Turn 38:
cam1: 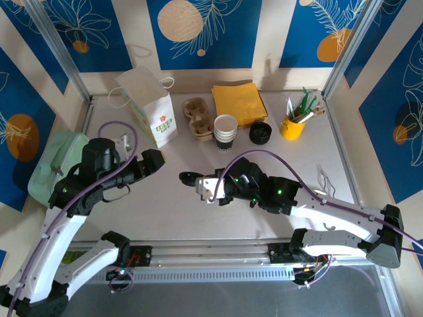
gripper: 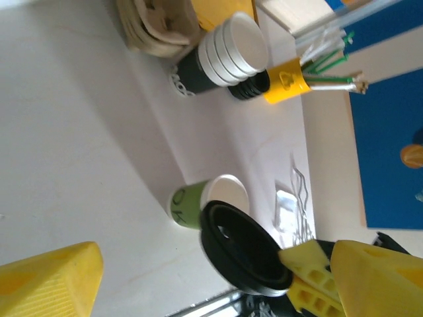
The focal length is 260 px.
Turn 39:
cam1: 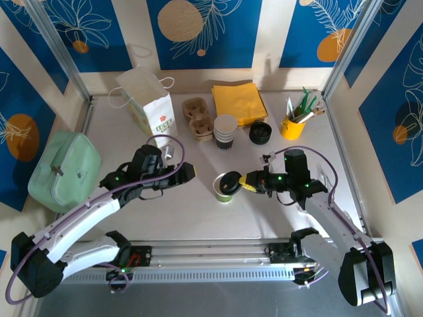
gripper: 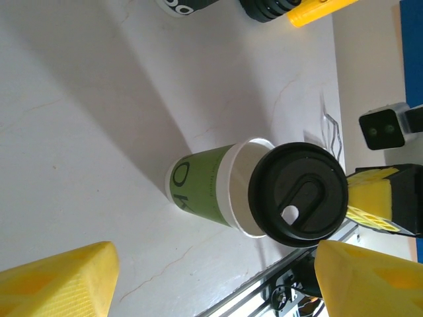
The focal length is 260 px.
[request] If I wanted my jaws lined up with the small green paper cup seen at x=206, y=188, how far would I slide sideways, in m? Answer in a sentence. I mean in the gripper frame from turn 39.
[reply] Measured left/right from the fingertips, the small green paper cup seen at x=206, y=188 sits 0.008 m to the left.
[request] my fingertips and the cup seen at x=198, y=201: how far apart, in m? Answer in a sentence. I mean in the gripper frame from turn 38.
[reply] Measured at the fingertips, my distance to the cup seen at x=198, y=201 is 0.259 m.
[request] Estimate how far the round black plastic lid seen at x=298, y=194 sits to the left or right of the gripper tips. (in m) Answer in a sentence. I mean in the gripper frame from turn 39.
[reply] Seen from the wrist camera, the round black plastic lid seen at x=298, y=194 is offset from the fingertips by 0.065 m to the right.
